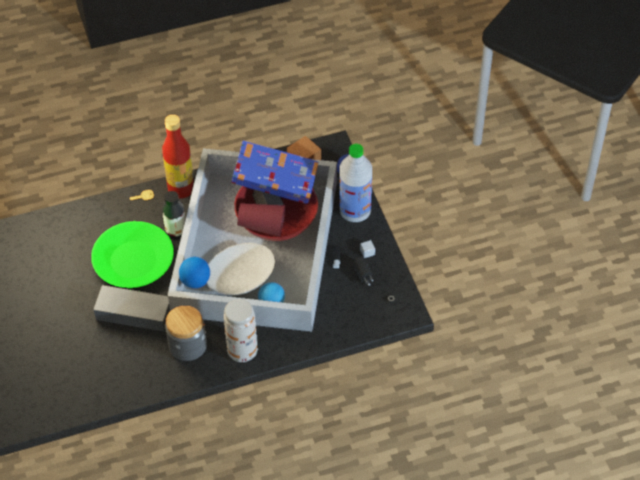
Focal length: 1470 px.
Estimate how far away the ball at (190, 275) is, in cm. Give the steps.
True size ~ 6.4 cm
Edge pixels: (183, 283), (205, 261)
Apparent size = sqrt((205 - 183)**2 + (283 - 261)**2) = 31 px
Distance from the camera = focal length * true size / apparent size = 1470 * 6.4 / 31 = 303.5 cm
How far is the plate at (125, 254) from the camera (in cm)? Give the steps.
True size ~ 17.2 cm
Edge pixels: (92, 254), (172, 254)
Apparent size = 172 - 92 = 80 px
Distance from the camera = focal length * true size / apparent size = 1470 * 17.2 / 80 = 316.1 cm
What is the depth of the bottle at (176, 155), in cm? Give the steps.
True size ~ 5.8 cm
Edge pixels: (163, 158), (190, 154)
Apparent size = sqrt((190 - 163)**2 + (158 - 154)**2) = 27 px
Distance from the camera = focal length * true size / apparent size = 1470 * 5.8 / 27 = 315.8 cm
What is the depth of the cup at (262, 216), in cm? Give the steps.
True size ~ 9.9 cm
Edge pixels: (238, 212), (283, 221)
Apparent size = sqrt((283 - 238)**2 + (221 - 212)**2) = 46 px
Distance from the camera = focal length * true size / apparent size = 1470 * 9.9 / 46 = 316.4 cm
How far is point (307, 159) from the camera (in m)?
3.219
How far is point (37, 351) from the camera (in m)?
3.053
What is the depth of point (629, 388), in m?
4.003
